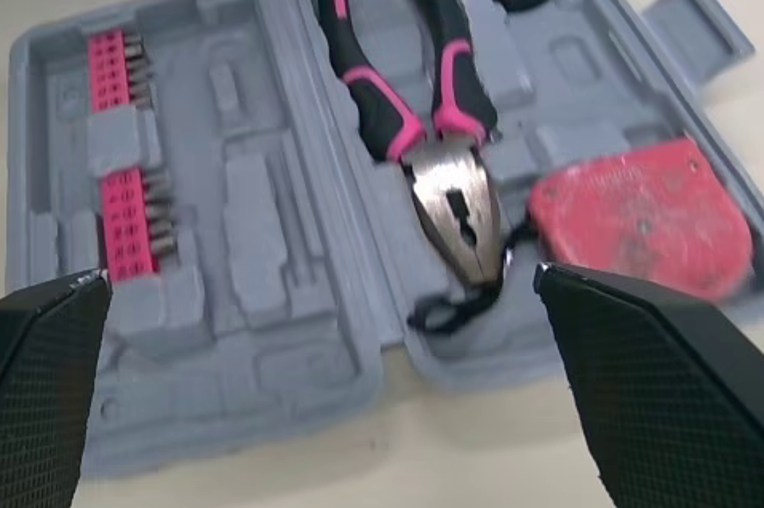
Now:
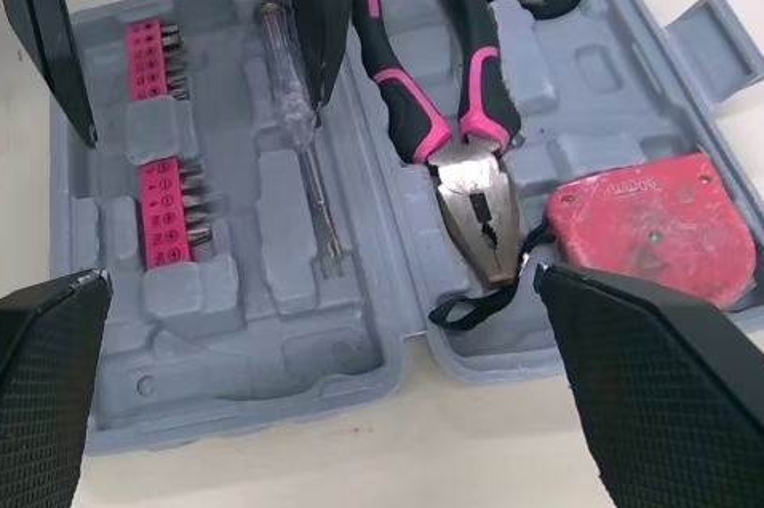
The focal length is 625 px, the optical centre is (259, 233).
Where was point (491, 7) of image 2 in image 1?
[461, 2]
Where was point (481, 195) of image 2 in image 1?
[459, 193]
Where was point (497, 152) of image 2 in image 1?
[474, 148]
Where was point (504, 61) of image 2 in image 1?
[476, 55]
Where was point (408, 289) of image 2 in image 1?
[384, 295]
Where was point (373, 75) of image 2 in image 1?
[341, 76]
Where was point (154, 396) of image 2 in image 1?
[118, 420]
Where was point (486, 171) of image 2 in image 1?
[463, 168]
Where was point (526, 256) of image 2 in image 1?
[509, 254]
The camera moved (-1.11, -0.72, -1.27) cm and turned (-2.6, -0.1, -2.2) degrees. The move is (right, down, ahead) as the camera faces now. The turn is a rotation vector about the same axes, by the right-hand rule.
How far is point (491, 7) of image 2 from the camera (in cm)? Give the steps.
Match in image 1: (461, 2)
Lens distortion: small
Corrected for the turn = (461, 2) rotated by (2.6, 0.1, 2.2) degrees = (475, -23)
Disparity in y = -23 − 7 = -30 px
Pixels from centre = -23 − 233 = -256 px
Depth = (focal length × move down − pixels from centre × move ahead) / disparity = (625 × (-0.72) − (-256) × (-1.27)) / (-30) = (-450 − 325.12) / (-30) = -775.12 / (-30) = 25.8 cm
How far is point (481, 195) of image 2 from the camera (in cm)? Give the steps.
Match in image 1: (459, 193)
Lens distortion: small
Corrected for the turn = (459, 193) rotated by (2.6, 0.1, 2.2) degrees = (463, 172)
Disparity in y = 172 − 195 = -23 px
Pixels from centre = 172 − 233 = -61 px
Depth = (focal length × move down − pixels from centre × move ahead) / disparity = (625 × (-0.72) − (-61) × (-1.27)) / (-23) = (-450 − 77.47) / (-23) = -527.47 / (-23) = 22.9 cm
